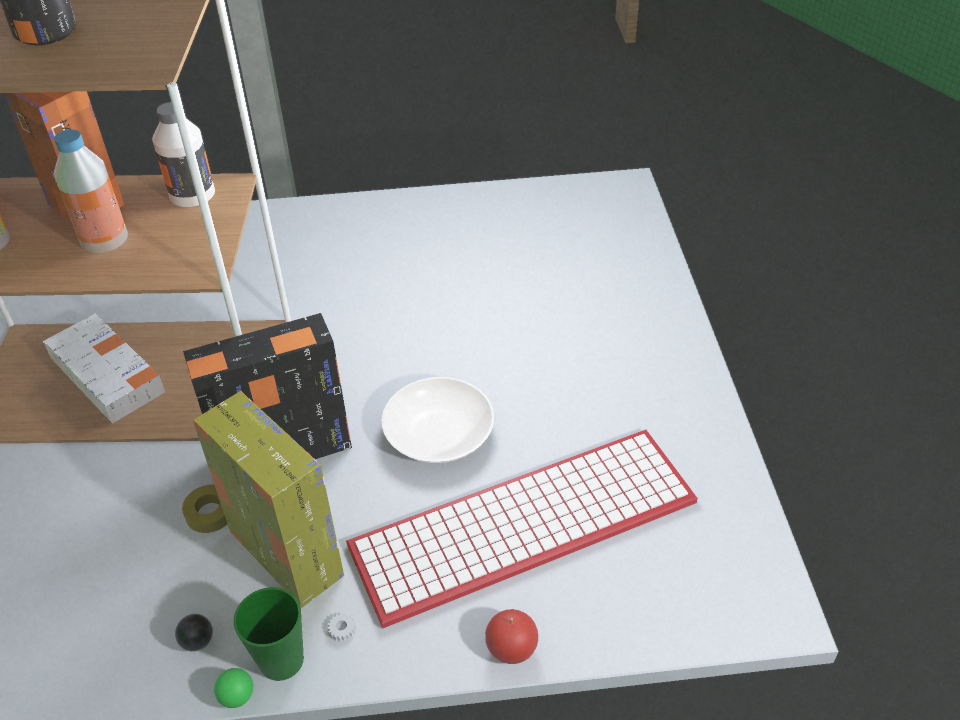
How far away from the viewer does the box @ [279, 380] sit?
Approximately 1.27 metres.
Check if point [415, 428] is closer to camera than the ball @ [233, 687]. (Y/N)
N.
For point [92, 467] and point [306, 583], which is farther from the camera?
Point [92, 467].
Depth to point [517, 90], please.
Approximately 3.30 metres.
